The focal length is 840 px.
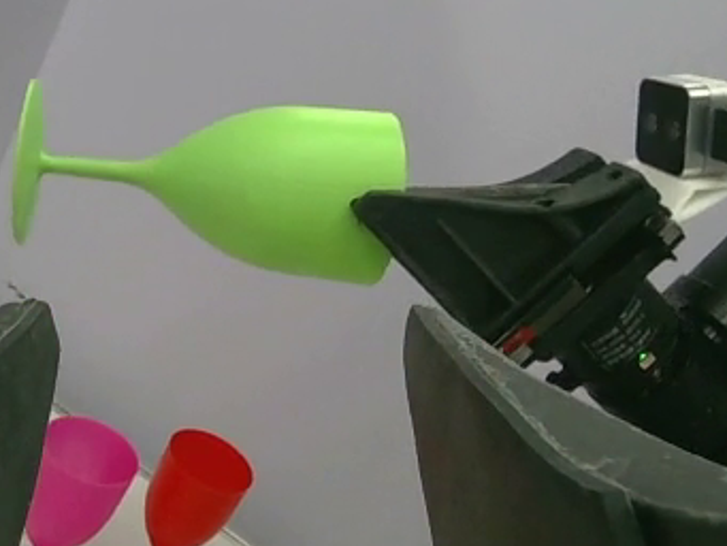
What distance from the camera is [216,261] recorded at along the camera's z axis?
0.961 m

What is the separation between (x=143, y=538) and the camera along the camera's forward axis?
33.52 inches

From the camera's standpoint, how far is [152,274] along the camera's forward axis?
3.237 ft

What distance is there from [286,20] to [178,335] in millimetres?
389

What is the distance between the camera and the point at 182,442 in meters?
0.743

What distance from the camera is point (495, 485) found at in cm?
9.7

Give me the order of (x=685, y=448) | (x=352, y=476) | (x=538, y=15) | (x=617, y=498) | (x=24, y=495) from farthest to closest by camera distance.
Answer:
(x=352, y=476), (x=538, y=15), (x=685, y=448), (x=24, y=495), (x=617, y=498)

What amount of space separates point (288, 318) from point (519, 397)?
854 millimetres

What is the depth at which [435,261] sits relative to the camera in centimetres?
36.6

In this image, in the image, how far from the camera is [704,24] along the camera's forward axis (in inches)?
33.17

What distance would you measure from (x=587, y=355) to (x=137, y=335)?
0.724 m

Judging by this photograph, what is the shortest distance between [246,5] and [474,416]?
34.69 inches

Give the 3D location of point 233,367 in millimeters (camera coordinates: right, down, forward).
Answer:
(-154, 110, 975)

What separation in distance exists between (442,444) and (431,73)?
2.641 ft

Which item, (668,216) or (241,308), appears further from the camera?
(241,308)

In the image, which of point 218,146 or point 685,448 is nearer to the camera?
point 218,146

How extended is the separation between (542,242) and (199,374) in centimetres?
68.8

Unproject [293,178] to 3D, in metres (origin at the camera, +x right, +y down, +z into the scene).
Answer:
(-0.031, -0.041, 0.361)

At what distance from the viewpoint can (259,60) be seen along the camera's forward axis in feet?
3.021

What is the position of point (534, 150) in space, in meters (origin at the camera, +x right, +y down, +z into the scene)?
(0.174, -0.128, 0.885)

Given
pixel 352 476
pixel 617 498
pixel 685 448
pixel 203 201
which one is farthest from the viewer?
pixel 352 476

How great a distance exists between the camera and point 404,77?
2.940ft

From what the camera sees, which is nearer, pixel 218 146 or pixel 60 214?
pixel 218 146
